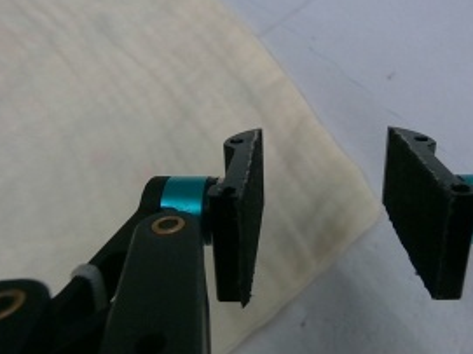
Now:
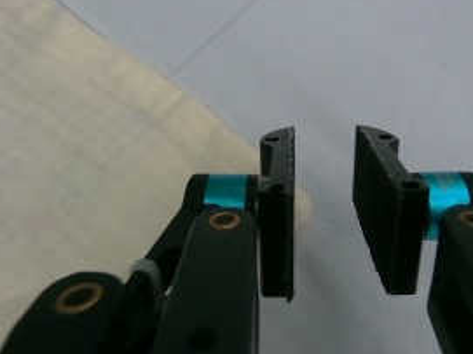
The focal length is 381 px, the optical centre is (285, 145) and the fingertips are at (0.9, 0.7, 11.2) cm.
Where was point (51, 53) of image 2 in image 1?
[180, 15]
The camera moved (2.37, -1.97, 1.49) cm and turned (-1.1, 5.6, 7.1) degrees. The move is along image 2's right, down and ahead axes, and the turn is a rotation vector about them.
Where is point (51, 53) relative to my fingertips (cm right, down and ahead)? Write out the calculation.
In image 1: (180, 15)
Lens distortion: small
Without the rotation = (180, 15) rotated by (1.1, -5.6, -7.1) degrees = (121, 19)
Parallax in x = 121 − 51 = 70 px
Pixels from centre = 121 − 285 = -164 px
Depth = (focal length × move right − pixels from centre × move ahead) ÷ parallax = (381 × 2.37 − (-164) × 1.49) ÷ 70 = (902.97 − (-244.36)) ÷ 70 = 1147.33 ÷ 70 = 16.4 cm
Right of the camera = (x − centre x) × depth ÷ focal length = (51 − 285) × 16.4 ÷ 381 = -10.1 cm
Down from the camera = (y − centre y) × depth ÷ focal length = (53 − 145) × 16.4 ÷ 381 = -4.0 cm
From the fingertips = (right, down, depth) − fingertips = (-10.1, -4.0, 16.4) − (0.9, 0.7, 11.2) = (-11.0, -4.7, 5.2) cm
Is that point where the fingertips would close? no
